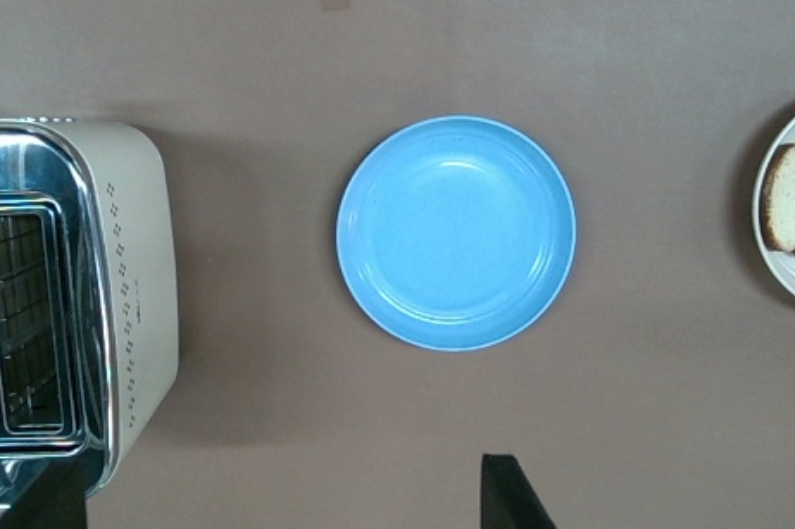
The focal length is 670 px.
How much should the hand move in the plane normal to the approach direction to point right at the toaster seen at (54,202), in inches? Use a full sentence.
Aligning the claw with the toaster seen at (54,202) in the end effector's frame takes 6.1 inches to the left and 2.0 inches up.
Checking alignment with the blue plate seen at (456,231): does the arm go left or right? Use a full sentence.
Relative to my fingers, the blue plate seen at (456,231) is on my right.
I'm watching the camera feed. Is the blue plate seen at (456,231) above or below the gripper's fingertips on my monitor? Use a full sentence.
The blue plate seen at (456,231) appears above the gripper's fingertips in the picture.
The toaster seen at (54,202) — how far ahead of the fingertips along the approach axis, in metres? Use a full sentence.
In the gripper's forward direction, the gap from the tips to the toaster seen at (54,202) measures 0.237 metres.
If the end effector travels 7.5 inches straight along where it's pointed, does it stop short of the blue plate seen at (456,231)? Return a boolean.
true
